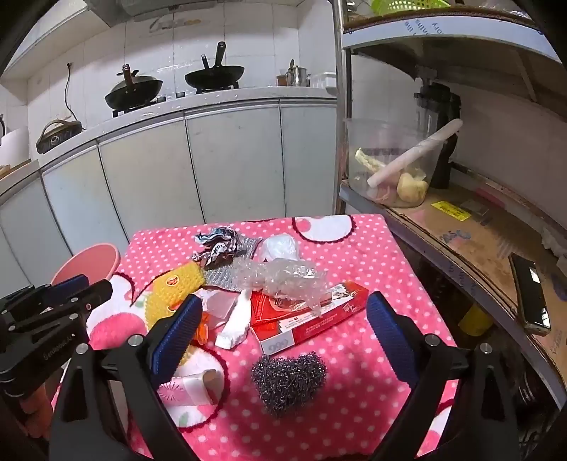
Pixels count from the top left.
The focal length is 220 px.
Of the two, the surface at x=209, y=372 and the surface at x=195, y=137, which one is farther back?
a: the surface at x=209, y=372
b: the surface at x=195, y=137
b
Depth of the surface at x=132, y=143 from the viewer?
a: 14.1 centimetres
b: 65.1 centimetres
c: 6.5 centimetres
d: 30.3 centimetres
b
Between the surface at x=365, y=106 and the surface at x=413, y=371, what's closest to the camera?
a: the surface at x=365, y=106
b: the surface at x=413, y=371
b
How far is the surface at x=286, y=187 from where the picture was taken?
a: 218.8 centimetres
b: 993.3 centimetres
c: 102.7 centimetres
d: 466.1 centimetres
c
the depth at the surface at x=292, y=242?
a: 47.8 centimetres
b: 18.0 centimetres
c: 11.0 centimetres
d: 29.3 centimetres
d
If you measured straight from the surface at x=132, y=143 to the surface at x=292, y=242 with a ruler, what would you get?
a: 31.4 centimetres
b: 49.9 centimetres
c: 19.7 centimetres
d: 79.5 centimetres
d
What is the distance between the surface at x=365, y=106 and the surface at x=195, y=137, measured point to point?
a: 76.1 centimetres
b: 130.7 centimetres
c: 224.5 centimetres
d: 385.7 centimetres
a
